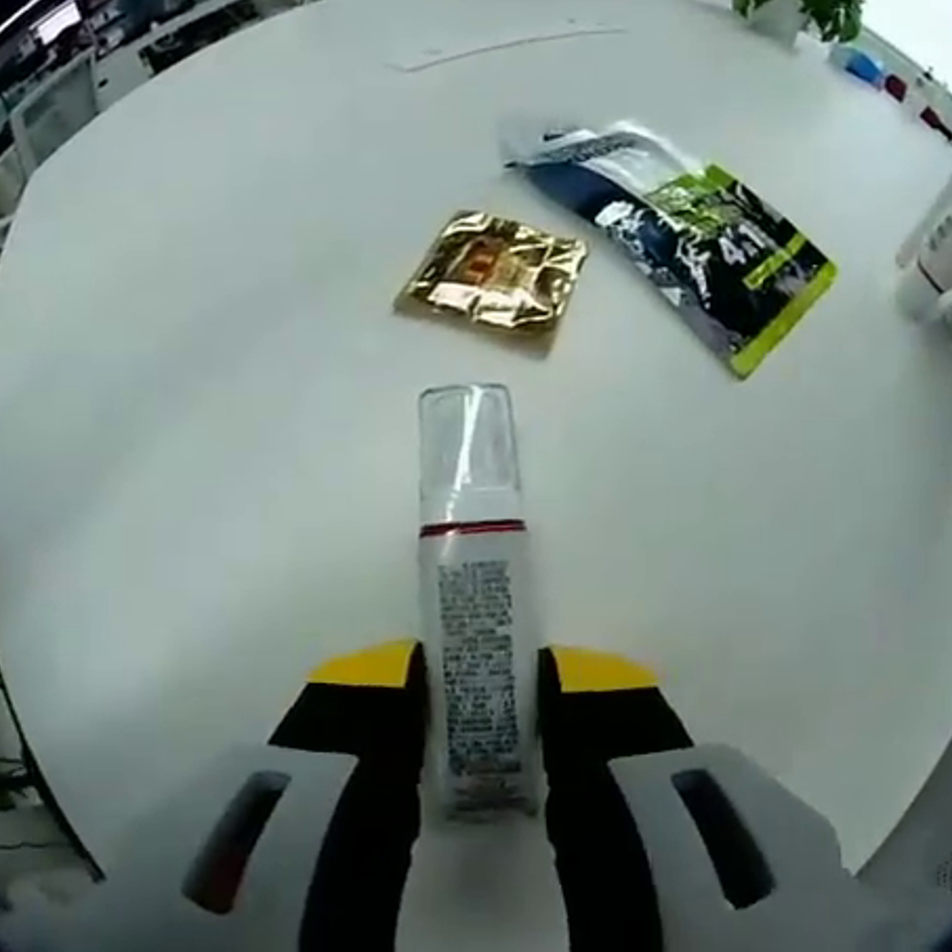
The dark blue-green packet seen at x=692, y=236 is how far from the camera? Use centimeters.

Somewhere near 17.6 cm.

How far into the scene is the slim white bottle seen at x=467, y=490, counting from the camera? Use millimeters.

Somewhere near 115 mm.

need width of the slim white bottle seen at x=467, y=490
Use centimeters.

About 2.9 cm.

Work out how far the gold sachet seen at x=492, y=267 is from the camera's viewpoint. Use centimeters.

About 17.4 cm.

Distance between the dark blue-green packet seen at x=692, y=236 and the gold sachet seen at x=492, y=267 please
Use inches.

Just about 3.9 in.

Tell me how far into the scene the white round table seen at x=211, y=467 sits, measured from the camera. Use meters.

Depth: 0.151 m.

